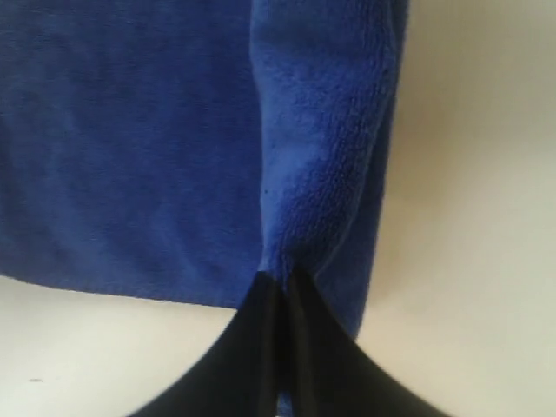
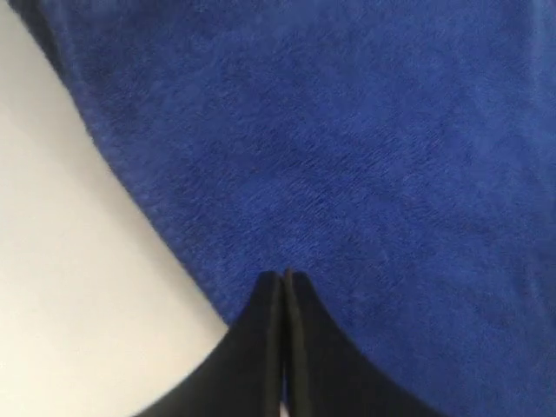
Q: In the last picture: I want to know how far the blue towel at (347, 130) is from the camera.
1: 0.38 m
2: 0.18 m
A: 2
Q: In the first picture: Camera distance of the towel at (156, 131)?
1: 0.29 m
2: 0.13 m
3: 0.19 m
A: 3
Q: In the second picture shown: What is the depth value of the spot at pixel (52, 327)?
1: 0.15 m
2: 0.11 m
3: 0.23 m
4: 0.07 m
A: 1
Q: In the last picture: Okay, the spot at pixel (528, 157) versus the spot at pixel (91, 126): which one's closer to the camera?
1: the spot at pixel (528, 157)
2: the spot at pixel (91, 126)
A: 2
